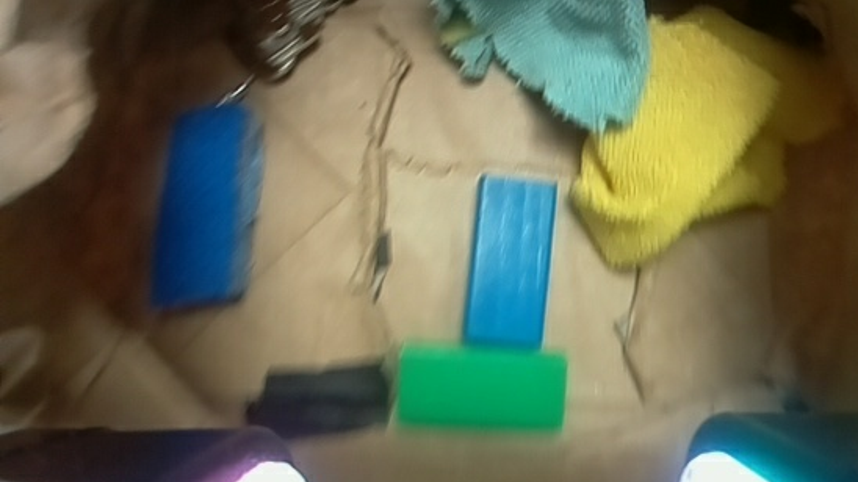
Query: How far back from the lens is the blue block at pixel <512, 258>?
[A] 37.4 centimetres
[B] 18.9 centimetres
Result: [B] 18.9 centimetres
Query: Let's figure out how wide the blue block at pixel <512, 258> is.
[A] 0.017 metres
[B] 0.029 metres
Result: [B] 0.029 metres
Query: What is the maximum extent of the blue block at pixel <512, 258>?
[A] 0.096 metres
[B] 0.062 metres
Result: [B] 0.062 metres
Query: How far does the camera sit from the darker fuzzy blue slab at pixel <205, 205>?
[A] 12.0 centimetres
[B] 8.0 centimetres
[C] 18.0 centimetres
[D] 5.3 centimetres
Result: [C] 18.0 centimetres
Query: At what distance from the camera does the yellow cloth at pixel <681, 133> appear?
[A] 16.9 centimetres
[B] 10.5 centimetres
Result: [A] 16.9 centimetres
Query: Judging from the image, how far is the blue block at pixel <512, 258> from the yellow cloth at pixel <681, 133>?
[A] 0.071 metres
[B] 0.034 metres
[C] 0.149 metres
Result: [A] 0.071 metres
